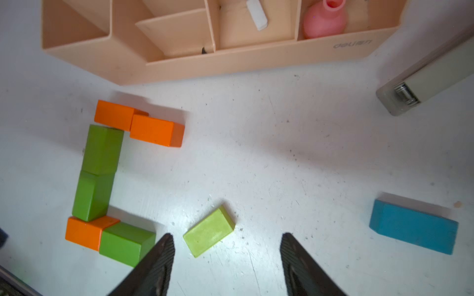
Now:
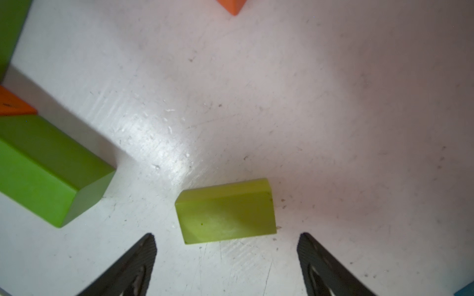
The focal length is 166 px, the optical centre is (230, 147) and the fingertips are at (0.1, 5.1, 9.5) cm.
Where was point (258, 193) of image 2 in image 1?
[217, 212]
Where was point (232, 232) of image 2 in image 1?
[213, 239]
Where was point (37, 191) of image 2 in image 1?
[125, 251]
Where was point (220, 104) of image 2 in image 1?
[188, 181]
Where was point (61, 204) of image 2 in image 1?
[135, 254]
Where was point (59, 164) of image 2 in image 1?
[132, 236]
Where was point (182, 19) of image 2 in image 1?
[163, 157]
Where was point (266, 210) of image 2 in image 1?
[222, 219]
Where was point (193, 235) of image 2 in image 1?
[196, 250]
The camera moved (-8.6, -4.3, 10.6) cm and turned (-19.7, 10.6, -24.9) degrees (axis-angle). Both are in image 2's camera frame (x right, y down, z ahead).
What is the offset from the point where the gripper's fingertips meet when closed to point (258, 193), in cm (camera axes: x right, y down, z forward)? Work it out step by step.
Match in image 1: (217, 212)
Lens distortion: small
Without the rotation = (217, 212) rotated by (19.7, -10.6, 24.9) degrees = (174, 137)
Disparity in x = 174 - 258 = -84 px
Pixels from centre = 174 - 230 = -56 px
Depth = (focal length * move right - pixels from centre * move ahead) / disparity = (166 * (-8.6) - (-56) * 10.6) / (-84) = (-1427.6 - (-593.6)) / (-84) = -834 / (-84) = 9.9 cm
Right of the camera ≈ 1.7 cm
Down from the camera ≈ 2.6 cm
Offset = (right, down, depth) - fingertips = (1.7, 2.6, 9.9) - (0.1, 5.1, 9.5) = (1.6, -2.5, 0.4) cm
Between the fingers? no
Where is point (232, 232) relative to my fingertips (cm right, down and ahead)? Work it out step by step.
Match in image 1: (213, 239)
Lens distortion: small
Without the rotation = (213, 239) rotated by (19.7, -10.6, 24.9) degrees = (161, 158)
Disparity in y = 158 - 232 = -74 px
Pixels from centre = 158 - 147 = 11 px
Depth = (focal length * move down - pixels from centre * move ahead) / disparity = (166 * (-4.3) - 11 * 10.6) / (-74) = (-713.8 - 116.6) / (-74) = -830.4 / (-74) = 11.2 cm
Right of the camera ≈ 0.1 cm
Down from the camera ≈ 5.3 cm
Offset = (right, down, depth) - fingertips = (0.1, 5.3, 11.2) - (0.1, 5.1, 9.5) = (0.0, 0.2, 1.7) cm
Between the fingers? maybe
